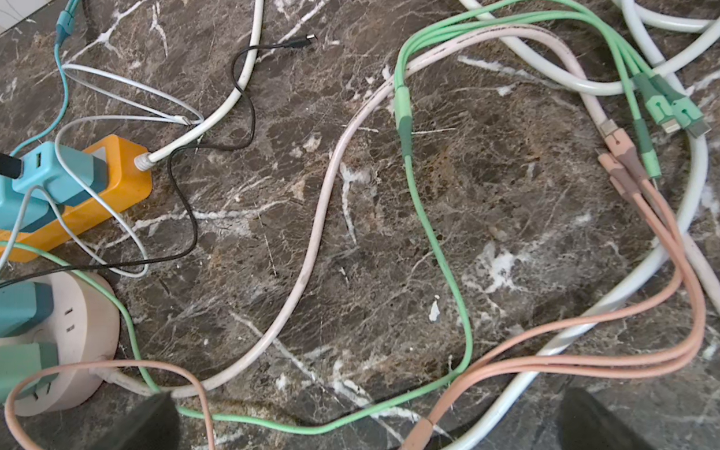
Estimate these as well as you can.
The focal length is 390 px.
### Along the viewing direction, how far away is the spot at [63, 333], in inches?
12in or so.

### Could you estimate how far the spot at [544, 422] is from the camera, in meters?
The depth is 0.22m.

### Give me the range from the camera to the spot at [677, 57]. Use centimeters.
About 21cm.

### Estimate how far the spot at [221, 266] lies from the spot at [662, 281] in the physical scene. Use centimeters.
My estimate is 29cm.

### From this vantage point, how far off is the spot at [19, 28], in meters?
That's 0.46m.

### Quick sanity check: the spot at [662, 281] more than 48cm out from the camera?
nope

